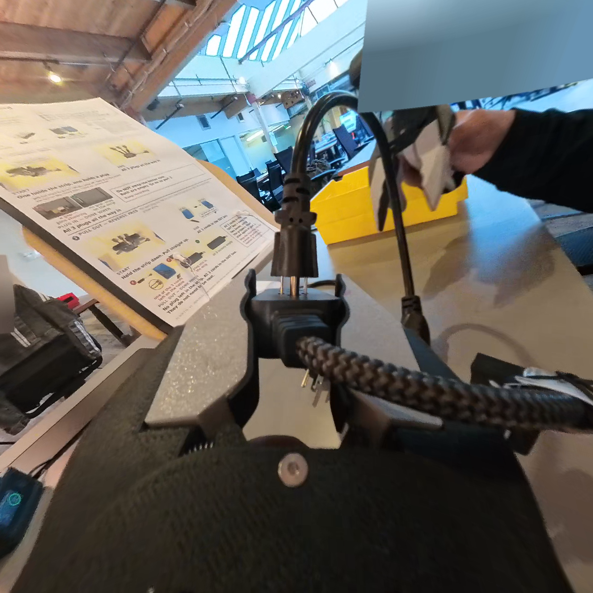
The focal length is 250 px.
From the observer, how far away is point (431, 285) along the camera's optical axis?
12.61 inches

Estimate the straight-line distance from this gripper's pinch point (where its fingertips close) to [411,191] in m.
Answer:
0.39

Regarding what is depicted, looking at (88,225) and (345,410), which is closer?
(345,410)

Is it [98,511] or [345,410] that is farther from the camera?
[345,410]

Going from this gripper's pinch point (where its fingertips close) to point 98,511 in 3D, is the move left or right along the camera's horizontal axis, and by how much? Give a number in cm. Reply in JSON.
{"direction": "left", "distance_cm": 3.7}

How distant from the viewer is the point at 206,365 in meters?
0.08

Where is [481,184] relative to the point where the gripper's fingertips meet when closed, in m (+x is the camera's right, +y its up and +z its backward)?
(0.385, 0.219, -0.365)

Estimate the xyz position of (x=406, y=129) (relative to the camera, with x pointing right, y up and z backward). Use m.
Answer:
(0.127, 0.194, -0.289)

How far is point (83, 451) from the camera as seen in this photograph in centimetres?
5.6

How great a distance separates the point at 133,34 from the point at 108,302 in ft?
19.07

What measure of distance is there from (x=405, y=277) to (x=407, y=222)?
1.077 ft

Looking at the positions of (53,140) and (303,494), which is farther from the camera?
(53,140)

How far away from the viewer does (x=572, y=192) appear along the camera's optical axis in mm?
298

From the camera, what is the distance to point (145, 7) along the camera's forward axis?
3.44m

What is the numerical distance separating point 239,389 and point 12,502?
400 millimetres

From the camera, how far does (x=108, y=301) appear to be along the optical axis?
0.28 metres

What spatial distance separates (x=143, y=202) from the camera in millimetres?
365

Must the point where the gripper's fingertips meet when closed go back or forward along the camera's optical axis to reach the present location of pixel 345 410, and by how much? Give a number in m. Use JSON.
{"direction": "back", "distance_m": 0.078}

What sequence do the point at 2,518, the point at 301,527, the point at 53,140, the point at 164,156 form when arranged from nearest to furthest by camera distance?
1. the point at 301,527
2. the point at 2,518
3. the point at 53,140
4. the point at 164,156

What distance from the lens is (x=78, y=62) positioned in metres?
3.49

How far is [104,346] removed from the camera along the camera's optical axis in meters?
2.90

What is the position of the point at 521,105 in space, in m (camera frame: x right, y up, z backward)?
(1.170, 0.992, -1.293)

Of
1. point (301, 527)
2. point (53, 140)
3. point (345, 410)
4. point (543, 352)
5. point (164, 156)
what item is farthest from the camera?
point (164, 156)

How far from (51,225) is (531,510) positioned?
1.383 ft

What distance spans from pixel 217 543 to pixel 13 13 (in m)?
5.26

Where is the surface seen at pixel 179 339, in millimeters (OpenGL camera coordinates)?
(-41, -15, -86)

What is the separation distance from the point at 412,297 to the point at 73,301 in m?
2.55
